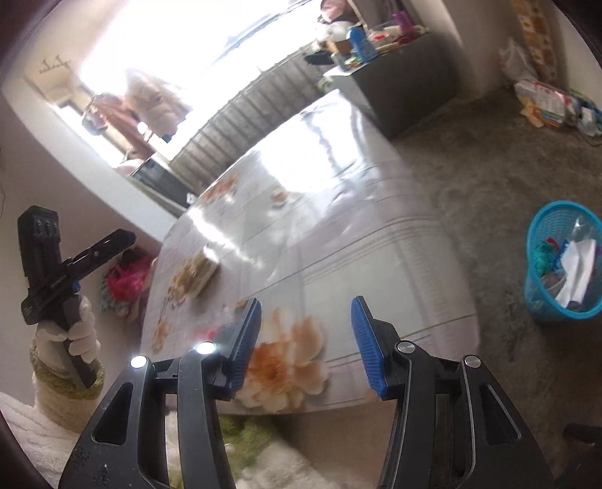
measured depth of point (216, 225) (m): 0.429
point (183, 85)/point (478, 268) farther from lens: point (183, 85)
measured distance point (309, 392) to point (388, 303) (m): 0.088
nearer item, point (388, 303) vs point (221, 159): point (388, 303)
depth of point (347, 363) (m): 0.145
